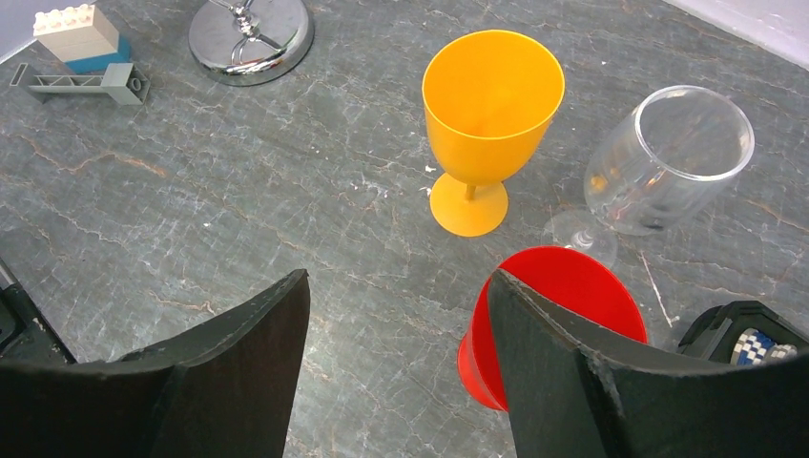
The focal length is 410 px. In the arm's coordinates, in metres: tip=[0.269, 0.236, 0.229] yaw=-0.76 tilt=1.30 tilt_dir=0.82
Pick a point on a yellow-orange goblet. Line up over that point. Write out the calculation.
Yellow-orange goblet: pixel (492, 85)
Going straight down, the gripper lands at: (414, 352)
Error right in the image ≈ 0.062 m
Error up in the image ≈ 0.170 m
Image right, in the arm's axes = (cos(yaw), sin(yaw)) = (cos(-0.76), sin(-0.76)) = (0.725, -0.689)
Image up, in the arm's axes = (-sin(yaw), cos(yaw)) = (0.689, 0.725)
Move = error right * image right + error up * image up = 0.062 * (0.725, -0.689) + 0.170 * (0.689, 0.725) = (0.162, 0.081) m
Target = tip + move = (0.269, 0.236) + (0.162, 0.081) = (0.431, 0.317) m
Length of the move = sqrt(0.162^2 + 0.081^2) = 0.181 m
Lined up to begin with (within 0.02 m)? 0.181 >= 0.02, so no
